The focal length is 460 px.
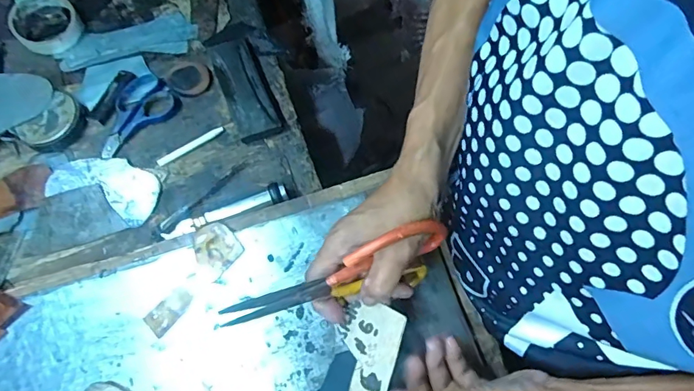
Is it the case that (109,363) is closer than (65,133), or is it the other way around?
(109,363)

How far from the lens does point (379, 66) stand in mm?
1707

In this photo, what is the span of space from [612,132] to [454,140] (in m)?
0.168

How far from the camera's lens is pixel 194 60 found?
604mm

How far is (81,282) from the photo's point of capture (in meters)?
0.471

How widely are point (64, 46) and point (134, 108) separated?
0.578 feet

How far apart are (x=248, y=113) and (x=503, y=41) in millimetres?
342

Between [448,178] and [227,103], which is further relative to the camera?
[227,103]

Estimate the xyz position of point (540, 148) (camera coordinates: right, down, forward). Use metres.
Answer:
(0.112, -0.027, 0.266)

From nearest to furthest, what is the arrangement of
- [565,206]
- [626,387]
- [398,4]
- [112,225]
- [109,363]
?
1. [565,206]
2. [626,387]
3. [109,363]
4. [112,225]
5. [398,4]

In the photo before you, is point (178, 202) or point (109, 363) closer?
point (109, 363)

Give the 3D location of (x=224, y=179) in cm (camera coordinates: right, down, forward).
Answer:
(-14.2, -1.9, 53.2)

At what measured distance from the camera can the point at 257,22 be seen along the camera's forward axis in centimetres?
64.7

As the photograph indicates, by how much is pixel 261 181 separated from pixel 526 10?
350 mm

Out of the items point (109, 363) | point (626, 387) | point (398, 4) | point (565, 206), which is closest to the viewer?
point (565, 206)

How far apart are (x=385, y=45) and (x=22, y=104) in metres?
1.362

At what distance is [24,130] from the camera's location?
54.8 centimetres

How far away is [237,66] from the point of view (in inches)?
22.94

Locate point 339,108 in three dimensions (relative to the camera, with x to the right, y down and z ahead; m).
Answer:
(-0.022, -0.272, 1.434)

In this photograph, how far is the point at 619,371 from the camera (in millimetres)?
341

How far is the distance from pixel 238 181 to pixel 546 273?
0.348 meters

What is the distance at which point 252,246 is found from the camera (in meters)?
0.473

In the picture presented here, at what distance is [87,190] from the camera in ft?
1.744
